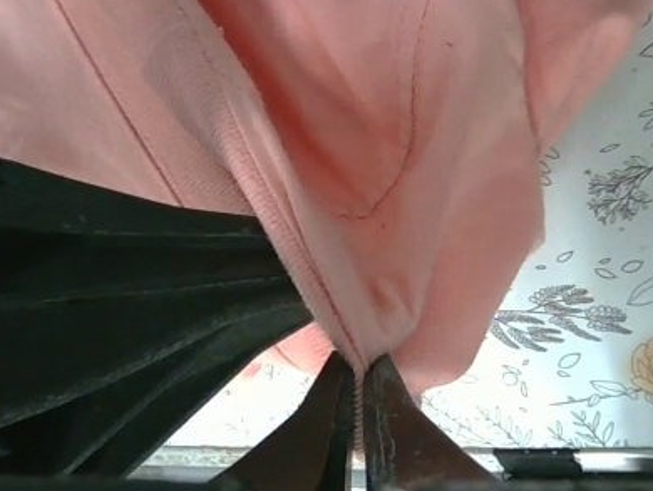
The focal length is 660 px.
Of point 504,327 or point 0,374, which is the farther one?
point 504,327

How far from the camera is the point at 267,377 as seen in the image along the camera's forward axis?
0.949 feet

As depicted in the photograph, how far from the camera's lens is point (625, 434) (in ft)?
0.764

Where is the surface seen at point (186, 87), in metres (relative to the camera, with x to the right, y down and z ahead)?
(-0.031, -0.035, 0.150)

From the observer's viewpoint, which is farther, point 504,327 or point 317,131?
point 504,327

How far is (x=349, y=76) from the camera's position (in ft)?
0.575

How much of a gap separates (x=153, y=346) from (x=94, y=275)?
16mm

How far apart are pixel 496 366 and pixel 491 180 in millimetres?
94

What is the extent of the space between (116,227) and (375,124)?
8.0 cm

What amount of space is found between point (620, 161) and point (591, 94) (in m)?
0.026

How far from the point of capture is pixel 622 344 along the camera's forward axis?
221 millimetres

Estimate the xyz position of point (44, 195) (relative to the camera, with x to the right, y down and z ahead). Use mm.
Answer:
(-48, -8, 115)

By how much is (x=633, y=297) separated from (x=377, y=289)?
11.6 cm

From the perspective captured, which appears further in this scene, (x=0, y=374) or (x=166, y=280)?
(x=166, y=280)

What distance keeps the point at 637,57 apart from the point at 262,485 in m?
0.172

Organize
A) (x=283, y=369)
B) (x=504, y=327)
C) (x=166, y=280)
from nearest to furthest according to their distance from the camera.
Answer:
(x=166, y=280) → (x=504, y=327) → (x=283, y=369)

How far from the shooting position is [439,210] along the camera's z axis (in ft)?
0.536

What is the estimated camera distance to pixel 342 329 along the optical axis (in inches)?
5.32

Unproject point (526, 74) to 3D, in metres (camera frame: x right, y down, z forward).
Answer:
(0.055, -0.047, 0.181)

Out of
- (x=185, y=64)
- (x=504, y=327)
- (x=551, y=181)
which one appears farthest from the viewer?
(x=504, y=327)

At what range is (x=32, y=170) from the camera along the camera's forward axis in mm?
117

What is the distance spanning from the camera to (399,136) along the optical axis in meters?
0.172

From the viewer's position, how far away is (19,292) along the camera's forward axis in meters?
0.107
